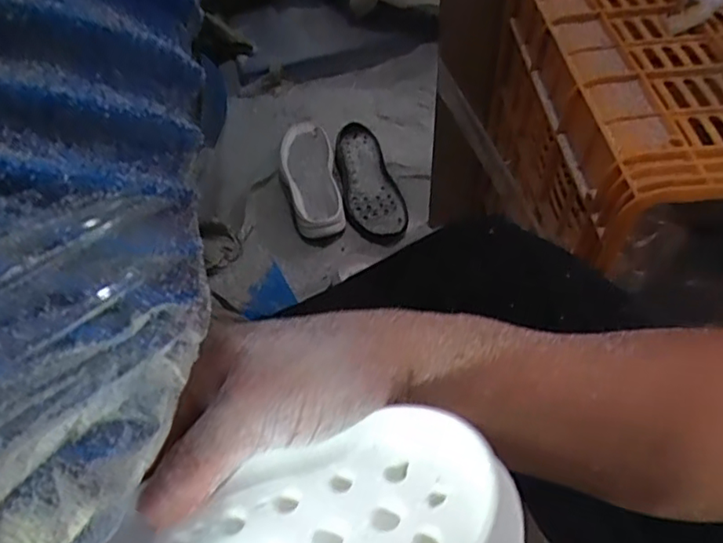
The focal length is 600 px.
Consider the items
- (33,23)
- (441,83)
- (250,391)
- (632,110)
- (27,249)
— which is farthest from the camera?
(33,23)

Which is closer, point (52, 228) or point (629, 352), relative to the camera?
point (52, 228)

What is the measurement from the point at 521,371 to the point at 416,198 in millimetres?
944

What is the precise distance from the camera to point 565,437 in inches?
10.68

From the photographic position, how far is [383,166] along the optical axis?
119.5 cm

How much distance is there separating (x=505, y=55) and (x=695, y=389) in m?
0.647

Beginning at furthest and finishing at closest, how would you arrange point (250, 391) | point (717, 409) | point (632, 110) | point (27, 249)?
1. point (632, 110)
2. point (717, 409)
3. point (250, 391)
4. point (27, 249)

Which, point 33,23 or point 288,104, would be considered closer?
point 33,23

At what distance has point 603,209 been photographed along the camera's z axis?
1.812 feet

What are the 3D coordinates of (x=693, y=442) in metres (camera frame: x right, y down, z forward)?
(0.149, 0.076, 0.271)

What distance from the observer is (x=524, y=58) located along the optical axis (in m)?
0.758

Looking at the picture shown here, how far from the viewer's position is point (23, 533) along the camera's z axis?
0.380ft

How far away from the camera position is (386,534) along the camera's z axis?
0.679 feet

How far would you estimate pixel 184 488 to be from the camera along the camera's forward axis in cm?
21.8

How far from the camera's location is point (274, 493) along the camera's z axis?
227mm

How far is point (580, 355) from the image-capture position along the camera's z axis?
281mm

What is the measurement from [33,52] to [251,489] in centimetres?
101.2

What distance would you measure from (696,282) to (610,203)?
0.459 metres

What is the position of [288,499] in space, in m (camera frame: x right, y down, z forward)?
(-0.027, 0.085, 0.226)

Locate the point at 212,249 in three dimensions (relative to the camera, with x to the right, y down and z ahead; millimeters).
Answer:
(-267, -40, 1085)

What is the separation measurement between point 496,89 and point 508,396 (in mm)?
742

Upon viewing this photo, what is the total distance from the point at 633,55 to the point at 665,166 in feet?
0.566

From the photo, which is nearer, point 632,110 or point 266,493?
point 266,493
